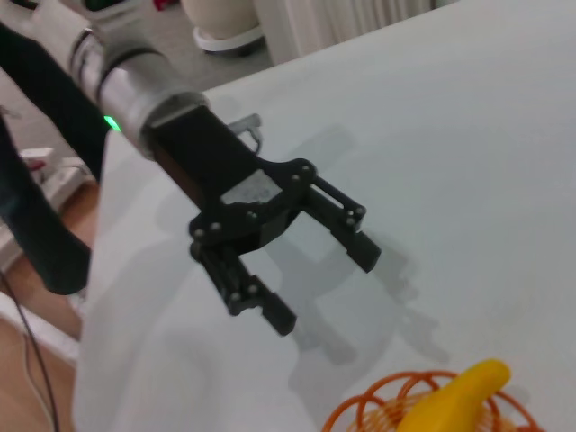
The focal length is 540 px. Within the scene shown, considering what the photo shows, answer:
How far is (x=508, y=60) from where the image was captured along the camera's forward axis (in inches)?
21.40

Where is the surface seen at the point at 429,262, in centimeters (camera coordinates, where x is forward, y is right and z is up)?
(39.2, 9.8, -3.3)

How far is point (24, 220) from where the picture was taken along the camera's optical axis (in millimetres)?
1364

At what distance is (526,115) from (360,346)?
0.262 meters

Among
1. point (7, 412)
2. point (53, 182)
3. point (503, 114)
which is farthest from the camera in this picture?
point (53, 182)

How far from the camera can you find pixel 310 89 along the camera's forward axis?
24.08 inches

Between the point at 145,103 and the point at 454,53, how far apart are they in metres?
0.368

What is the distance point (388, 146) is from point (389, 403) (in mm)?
266

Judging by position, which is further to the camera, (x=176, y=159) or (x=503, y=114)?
(x=503, y=114)

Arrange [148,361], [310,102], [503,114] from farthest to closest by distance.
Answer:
[310,102], [503,114], [148,361]

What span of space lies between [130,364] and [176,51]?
2.312 meters

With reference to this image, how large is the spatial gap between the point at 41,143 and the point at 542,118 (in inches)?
85.02

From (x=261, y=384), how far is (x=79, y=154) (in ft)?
3.663

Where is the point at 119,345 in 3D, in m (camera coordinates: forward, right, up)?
(0.421, -0.134, -0.098)

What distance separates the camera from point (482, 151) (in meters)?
0.460

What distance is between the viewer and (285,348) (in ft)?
1.230

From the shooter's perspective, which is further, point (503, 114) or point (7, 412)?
point (7, 412)

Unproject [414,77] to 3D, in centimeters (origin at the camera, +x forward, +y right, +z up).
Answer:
(56.9, 12.5, 14.5)

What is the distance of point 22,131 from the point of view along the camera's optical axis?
234.5 centimetres

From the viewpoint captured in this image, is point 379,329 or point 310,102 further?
point 310,102

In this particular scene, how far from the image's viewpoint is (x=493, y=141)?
46.5cm

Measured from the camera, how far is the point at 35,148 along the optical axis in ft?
7.228

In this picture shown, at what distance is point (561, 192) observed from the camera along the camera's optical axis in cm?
40.5
